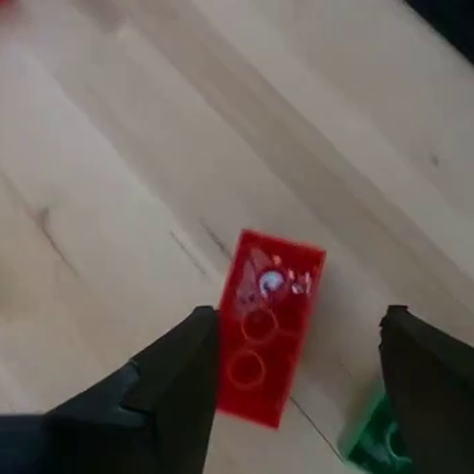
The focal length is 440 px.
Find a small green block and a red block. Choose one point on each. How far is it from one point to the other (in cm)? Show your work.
Small green block: at (379, 437), depth ~ 16.7 cm
Red block: at (267, 326), depth ~ 15.6 cm
Difference across the image ~ 6.2 cm
Depth difference = 16.7 - 15.6 = 1.1 cm
Straight-line distance = sqrt(difference across the image**2 + depth difference**2) = sqrt(6.2**2 + 1.1**2) = 6.3 cm
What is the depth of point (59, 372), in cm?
17.7
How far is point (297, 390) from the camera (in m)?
0.172
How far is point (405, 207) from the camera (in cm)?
18.3
